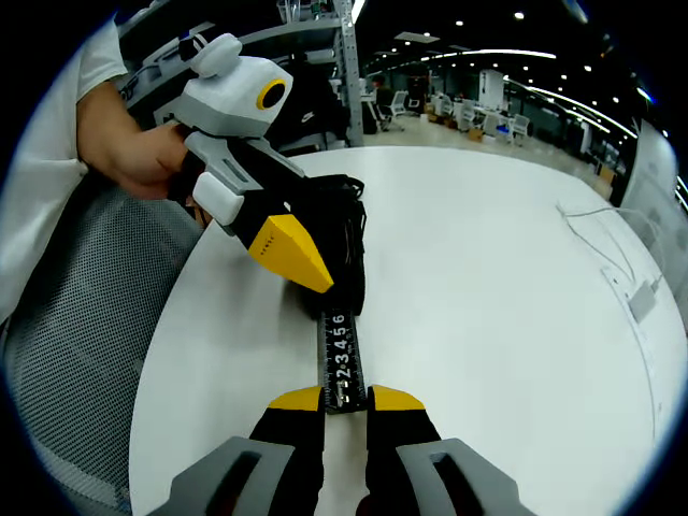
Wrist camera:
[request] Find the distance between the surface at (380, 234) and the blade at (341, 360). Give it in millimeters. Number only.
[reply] 148
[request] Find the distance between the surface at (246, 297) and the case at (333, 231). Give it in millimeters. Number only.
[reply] 106
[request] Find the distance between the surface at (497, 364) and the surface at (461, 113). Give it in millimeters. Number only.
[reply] 4110
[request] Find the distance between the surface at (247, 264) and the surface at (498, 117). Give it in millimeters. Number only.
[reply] 4191
